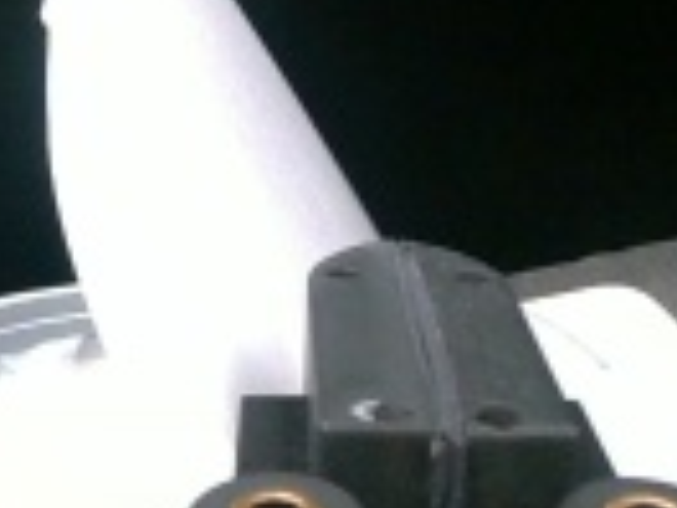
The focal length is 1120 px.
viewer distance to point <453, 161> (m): 1.410
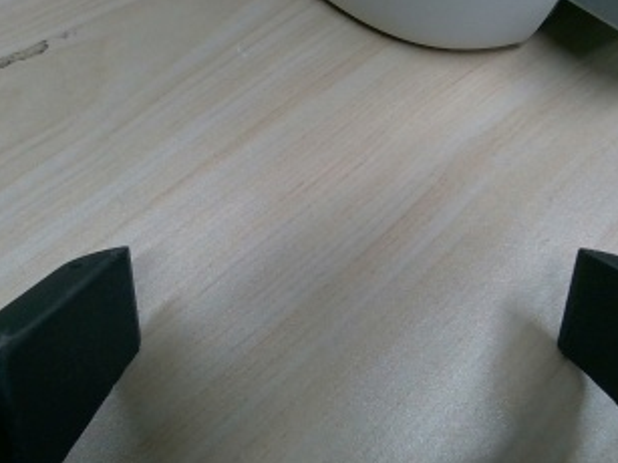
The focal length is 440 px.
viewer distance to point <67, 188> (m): 0.116
